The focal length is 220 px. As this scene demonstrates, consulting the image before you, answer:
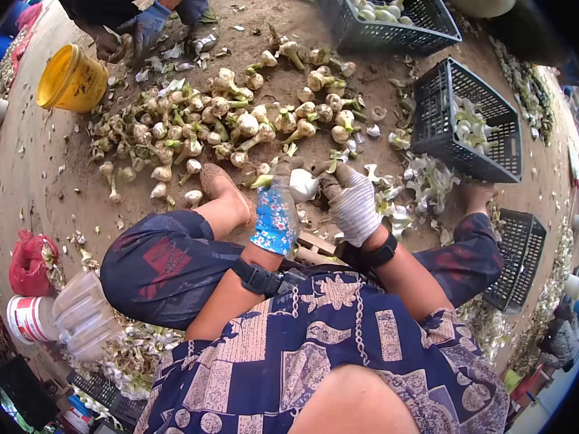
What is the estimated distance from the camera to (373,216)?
0.29m

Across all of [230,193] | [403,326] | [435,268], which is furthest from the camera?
[230,193]

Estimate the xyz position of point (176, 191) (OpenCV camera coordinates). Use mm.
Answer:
(-355, -83, 638)

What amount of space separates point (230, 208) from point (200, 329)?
0.976 ft

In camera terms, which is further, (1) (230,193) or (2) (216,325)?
(1) (230,193)

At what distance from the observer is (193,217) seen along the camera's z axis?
14.43 inches

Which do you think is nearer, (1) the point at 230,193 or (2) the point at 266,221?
(2) the point at 266,221

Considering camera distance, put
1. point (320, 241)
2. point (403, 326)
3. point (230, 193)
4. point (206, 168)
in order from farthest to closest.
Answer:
point (320, 241) > point (206, 168) > point (230, 193) > point (403, 326)

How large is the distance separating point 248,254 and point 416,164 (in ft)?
2.09

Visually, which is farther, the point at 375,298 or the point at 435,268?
the point at 435,268

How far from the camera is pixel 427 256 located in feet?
1.42

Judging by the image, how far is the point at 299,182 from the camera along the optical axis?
12.31 inches

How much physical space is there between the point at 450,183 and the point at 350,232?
1.762 ft

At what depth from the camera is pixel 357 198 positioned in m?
0.28

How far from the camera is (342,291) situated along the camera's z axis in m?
0.28

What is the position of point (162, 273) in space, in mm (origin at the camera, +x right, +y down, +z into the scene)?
(-165, 73, 249)

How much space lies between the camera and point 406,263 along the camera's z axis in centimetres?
29.2

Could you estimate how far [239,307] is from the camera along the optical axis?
0.27m

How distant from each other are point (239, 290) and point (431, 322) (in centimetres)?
28.7

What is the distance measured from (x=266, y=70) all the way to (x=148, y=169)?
491 mm

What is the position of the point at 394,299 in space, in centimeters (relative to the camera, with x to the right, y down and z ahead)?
(14.5, 11.1, 26.5)

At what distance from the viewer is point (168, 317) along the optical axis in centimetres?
25.6

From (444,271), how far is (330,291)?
31.0 cm
